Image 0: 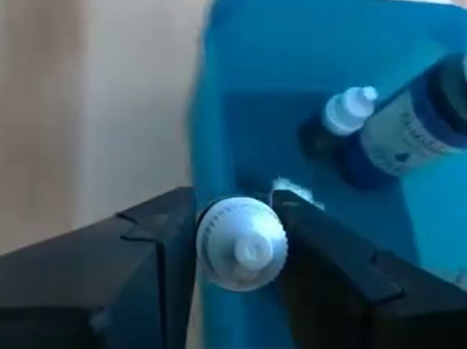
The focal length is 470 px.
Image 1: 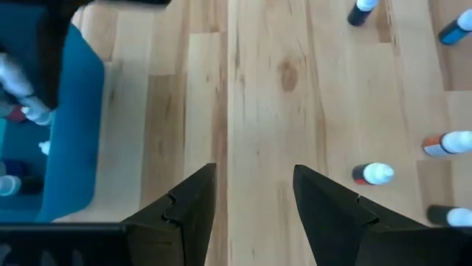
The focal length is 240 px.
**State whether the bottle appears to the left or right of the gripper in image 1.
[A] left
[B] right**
[B]

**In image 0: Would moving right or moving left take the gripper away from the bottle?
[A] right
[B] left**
[B]

